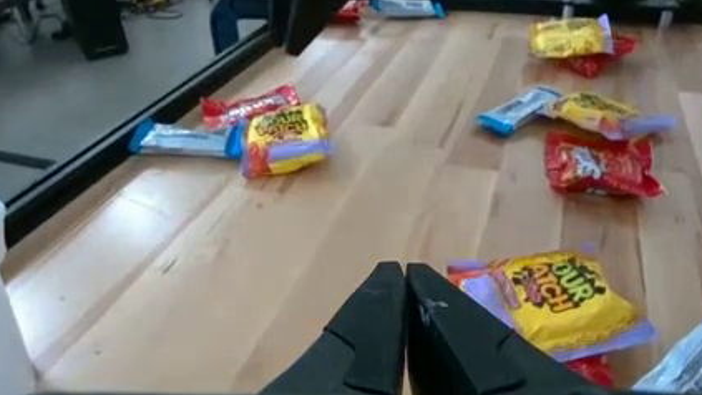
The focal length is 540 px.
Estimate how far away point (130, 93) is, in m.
2.730
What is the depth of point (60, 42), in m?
3.468
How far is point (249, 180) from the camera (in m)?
0.383
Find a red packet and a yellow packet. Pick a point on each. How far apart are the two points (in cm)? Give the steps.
Red packet: at (596, 166), depth ≈ 35.0 cm
Yellow packet: at (566, 37), depth ≈ 53.2 cm
Offset across the image ≈ 14.8 cm
Depth offset = 53.2 - 35.0 = 18.2 cm
Total distance = √(offset across the image² + depth offset²) = √(14.8² + 18.2²) = 23.5 cm
